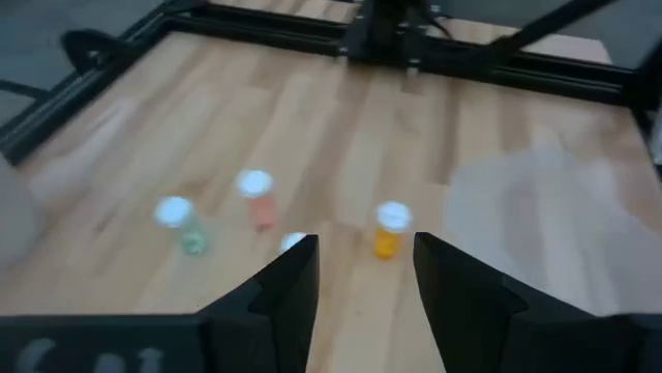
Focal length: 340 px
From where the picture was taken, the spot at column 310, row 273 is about 3.4 inches away.
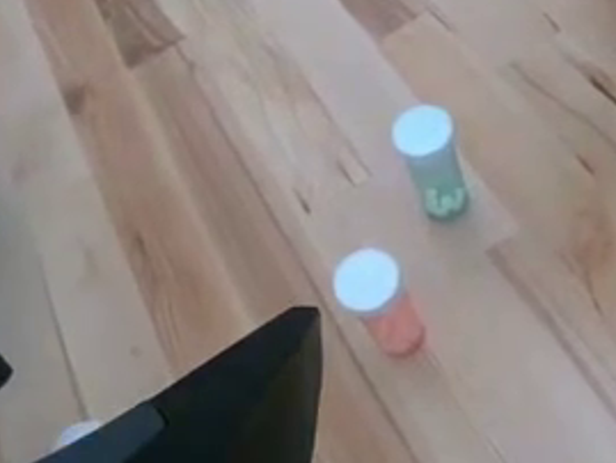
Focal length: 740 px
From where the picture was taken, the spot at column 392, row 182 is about 15.0 inches away.
